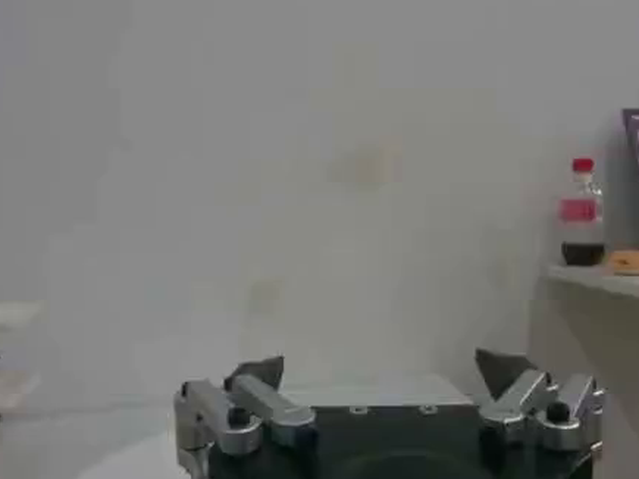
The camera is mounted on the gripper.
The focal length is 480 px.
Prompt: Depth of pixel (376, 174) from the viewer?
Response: 73 centimetres

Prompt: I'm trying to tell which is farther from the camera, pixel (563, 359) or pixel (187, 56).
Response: pixel (563, 359)

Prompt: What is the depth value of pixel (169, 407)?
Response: 67 centimetres

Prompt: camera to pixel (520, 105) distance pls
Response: 76 centimetres

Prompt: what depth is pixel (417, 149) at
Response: 74 centimetres

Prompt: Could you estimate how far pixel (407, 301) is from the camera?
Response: 75 centimetres

